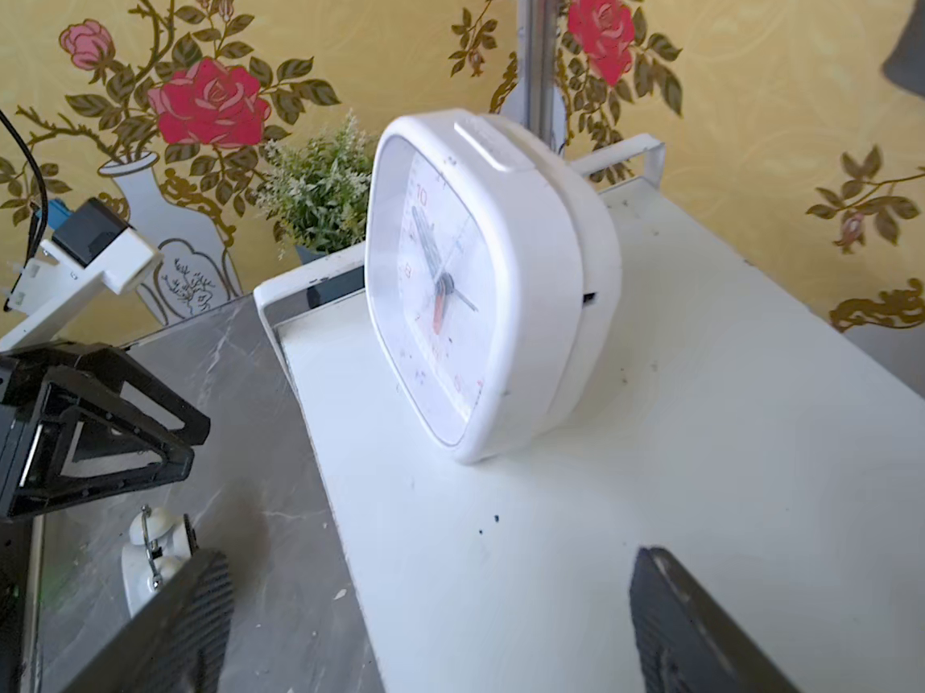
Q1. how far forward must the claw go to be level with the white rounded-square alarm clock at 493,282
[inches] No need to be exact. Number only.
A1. 2

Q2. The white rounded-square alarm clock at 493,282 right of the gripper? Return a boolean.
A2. True

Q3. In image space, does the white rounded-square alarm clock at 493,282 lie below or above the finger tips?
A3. Above

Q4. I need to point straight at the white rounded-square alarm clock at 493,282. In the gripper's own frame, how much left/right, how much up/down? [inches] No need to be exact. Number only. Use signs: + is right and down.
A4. (1, -1)

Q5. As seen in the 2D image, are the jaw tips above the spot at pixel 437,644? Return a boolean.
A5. True

